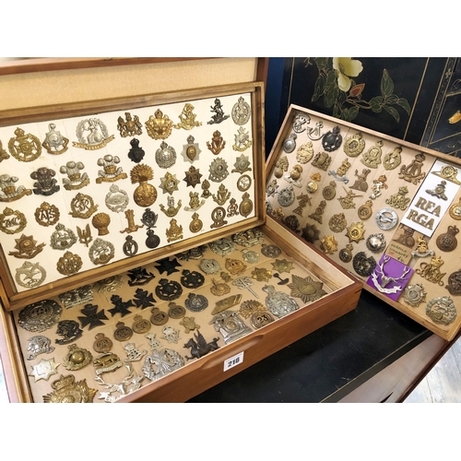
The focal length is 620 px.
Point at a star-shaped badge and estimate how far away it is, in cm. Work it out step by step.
Position in the image: (44, 369)
Opposite edges: (29, 375), (60, 363)
Size in pixels = √((60 - 29)² + (375 - 363)²) = 33 px
Actual size ≈ 4.2 cm
Distance from the camera = focal length · actual size / size in pixels = 620 · 4.2 / 33 = 78.9 cm
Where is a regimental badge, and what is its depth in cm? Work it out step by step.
Position in the image: (70, 391)
Opposite edges: (43, 395), (97, 391)
Size in pixels = √((97 - 43)² + (395 - 391)²) = 54 px
Actual size ≈ 6.6 cm
Distance from the camera = focal length · actual size / size in pixels = 620 · 6.6 / 54 = 75.8 cm
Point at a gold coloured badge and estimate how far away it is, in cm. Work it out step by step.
Position in the image: (144, 186)
Opposite edges: (140, 163), (146, 206)
Size in pixels = √((146 - 140)² + (206 - 163)²) = 43 px
Actual size ≈ 6.0 cm
Distance from the camera = focal length · actual size / size in pixels = 620 · 6.0 / 43 = 86.5 cm
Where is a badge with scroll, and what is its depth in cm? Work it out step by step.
Position in the image: (390, 277)
Opposite edges: (374, 289), (405, 265)
Size in pixels = √((405 - 374)² + (289 - 265)²) = 39 px
Actual size ≈ 5.7 cm
Distance from the camera = focal length · actual size / size in pixels = 620 · 5.7 / 39 = 90.6 cm
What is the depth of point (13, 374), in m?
0.743
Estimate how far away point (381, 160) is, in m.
0.956
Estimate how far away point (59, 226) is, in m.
0.830
